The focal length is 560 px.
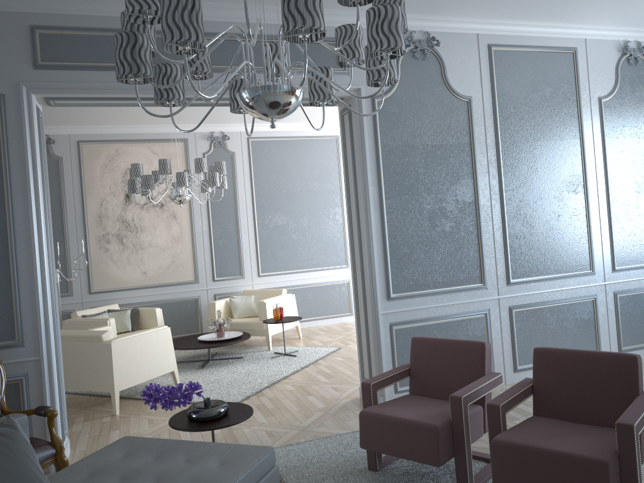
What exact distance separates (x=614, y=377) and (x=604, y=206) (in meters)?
2.53

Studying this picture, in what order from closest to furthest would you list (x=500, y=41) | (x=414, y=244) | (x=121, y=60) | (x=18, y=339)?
1. (x=121, y=60)
2. (x=18, y=339)
3. (x=414, y=244)
4. (x=500, y=41)

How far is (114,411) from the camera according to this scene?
13.9 feet

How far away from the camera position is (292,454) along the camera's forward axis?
3.16 metres

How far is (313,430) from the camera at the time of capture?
355cm

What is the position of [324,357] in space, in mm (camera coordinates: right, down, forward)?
(28, 1266, 5613)

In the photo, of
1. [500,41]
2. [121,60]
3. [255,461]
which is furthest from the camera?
[500,41]

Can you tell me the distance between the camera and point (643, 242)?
4679 mm

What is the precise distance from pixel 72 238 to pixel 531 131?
205 inches

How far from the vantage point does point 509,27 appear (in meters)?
4.29

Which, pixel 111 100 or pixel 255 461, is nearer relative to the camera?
pixel 255 461

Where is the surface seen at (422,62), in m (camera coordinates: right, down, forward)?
(0.73, -1.23, 4.06)

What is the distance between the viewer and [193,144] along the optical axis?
710cm

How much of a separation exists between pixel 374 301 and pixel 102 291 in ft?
13.5

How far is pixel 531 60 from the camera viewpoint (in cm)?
437

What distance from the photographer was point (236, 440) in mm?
3484

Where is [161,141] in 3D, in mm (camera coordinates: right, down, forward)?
(-1999, -1131, 6963)

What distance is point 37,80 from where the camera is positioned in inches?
128

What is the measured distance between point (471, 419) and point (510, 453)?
19.1 inches

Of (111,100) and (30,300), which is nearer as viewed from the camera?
(30,300)

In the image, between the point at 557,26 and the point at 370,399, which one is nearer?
the point at 370,399

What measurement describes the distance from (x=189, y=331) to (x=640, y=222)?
510 centimetres

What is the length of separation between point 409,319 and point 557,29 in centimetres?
260
